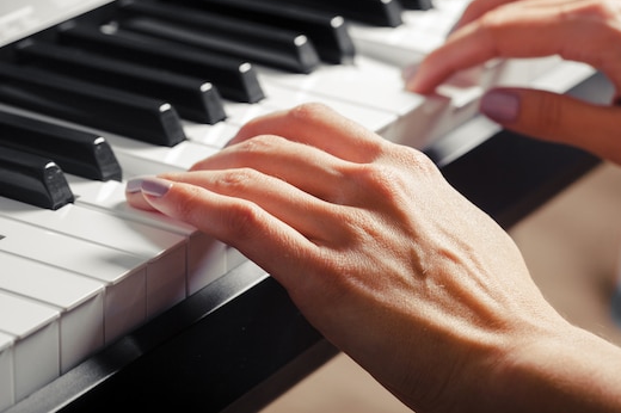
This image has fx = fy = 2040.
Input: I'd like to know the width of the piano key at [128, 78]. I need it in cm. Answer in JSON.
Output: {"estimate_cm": 1.1}
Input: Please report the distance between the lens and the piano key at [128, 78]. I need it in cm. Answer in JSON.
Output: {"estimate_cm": 77.1}
